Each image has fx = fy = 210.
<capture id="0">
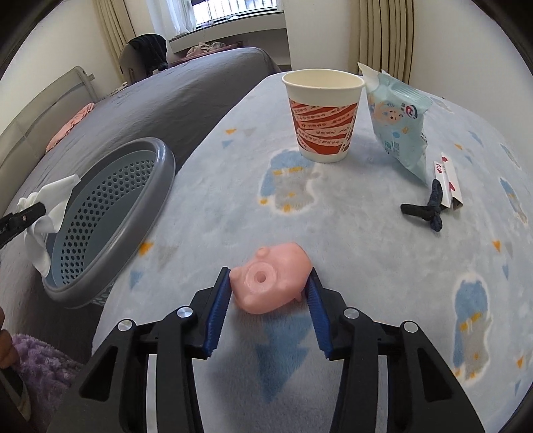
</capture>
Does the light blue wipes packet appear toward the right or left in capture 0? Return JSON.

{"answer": "right"}

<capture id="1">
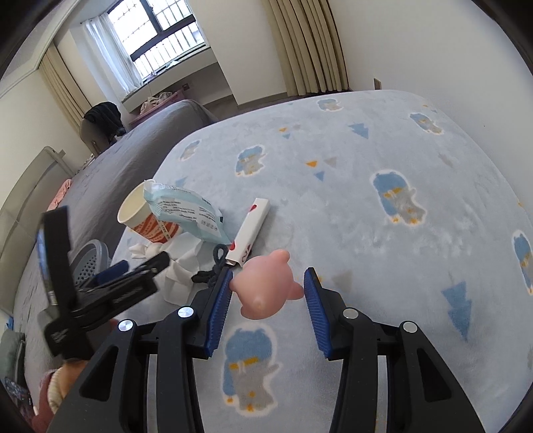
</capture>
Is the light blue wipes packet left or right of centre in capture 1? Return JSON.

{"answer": "left"}

